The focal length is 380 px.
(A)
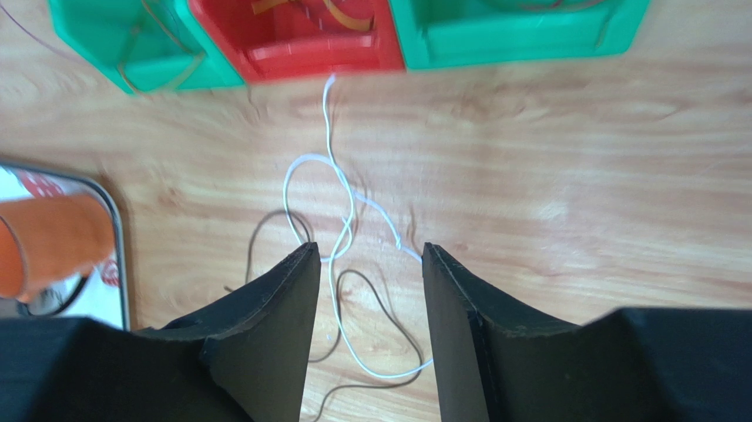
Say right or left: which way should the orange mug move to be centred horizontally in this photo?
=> right
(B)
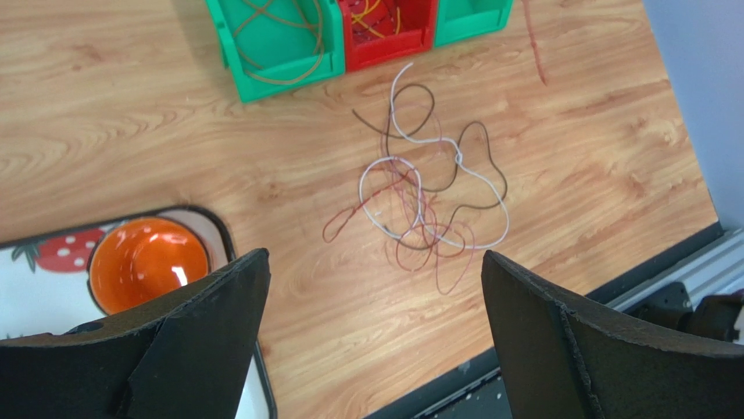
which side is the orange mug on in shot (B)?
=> left
